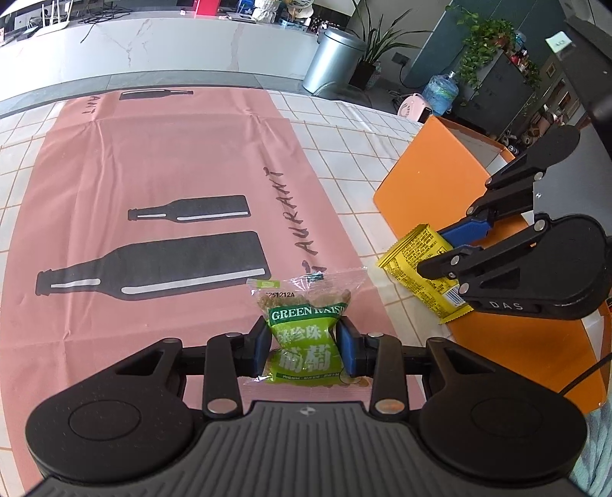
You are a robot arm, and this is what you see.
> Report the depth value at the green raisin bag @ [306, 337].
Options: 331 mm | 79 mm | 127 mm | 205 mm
127 mm
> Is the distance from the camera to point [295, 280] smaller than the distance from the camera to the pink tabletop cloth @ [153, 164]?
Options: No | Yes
Yes
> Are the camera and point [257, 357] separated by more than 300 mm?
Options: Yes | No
No
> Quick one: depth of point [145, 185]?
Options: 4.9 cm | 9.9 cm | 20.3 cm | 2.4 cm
20.3 cm
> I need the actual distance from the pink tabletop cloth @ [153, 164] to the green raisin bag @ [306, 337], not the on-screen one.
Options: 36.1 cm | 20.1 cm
20.1 cm
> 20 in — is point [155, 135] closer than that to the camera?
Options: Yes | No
Yes
